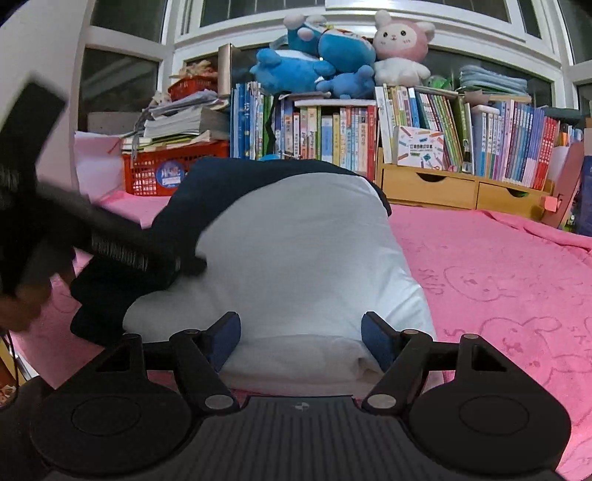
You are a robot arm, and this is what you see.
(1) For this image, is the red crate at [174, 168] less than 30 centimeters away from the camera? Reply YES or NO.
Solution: NO
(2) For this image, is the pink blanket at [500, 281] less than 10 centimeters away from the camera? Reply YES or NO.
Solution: NO
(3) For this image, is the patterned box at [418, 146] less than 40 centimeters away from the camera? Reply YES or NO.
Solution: NO
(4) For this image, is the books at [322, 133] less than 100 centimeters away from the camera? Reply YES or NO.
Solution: YES
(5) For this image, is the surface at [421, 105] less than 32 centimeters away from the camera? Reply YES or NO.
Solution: NO
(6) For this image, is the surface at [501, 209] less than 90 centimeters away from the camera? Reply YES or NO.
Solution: YES
